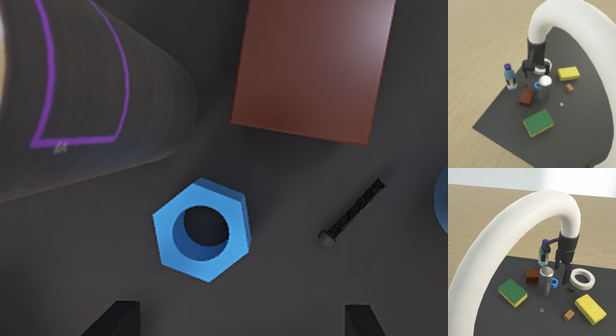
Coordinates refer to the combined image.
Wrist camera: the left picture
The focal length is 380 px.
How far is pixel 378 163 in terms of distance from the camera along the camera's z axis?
0.173 m

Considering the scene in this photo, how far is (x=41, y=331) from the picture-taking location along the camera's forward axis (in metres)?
0.205

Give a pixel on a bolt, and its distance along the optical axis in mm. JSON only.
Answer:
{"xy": [349, 215], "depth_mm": 170}

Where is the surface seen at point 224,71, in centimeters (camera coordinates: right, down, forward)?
(0.1, -4.6, 17.9)

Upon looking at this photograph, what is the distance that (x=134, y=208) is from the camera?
0.191 metres

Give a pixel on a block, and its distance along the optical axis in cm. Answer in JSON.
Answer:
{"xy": [318, 23], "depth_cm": 12.8}

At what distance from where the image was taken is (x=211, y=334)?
193 mm

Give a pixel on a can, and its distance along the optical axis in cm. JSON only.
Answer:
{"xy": [21, 74], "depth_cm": 5.7}

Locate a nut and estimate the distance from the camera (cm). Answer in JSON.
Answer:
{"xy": [191, 251], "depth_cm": 17.7}

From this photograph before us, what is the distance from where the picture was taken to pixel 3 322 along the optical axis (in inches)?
8.14

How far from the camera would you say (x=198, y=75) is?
0.592 ft

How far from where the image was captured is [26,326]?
0.205 meters

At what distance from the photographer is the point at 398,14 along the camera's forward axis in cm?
16.5

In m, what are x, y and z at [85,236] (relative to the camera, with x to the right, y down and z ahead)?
(-0.067, 0.033, 0.196)
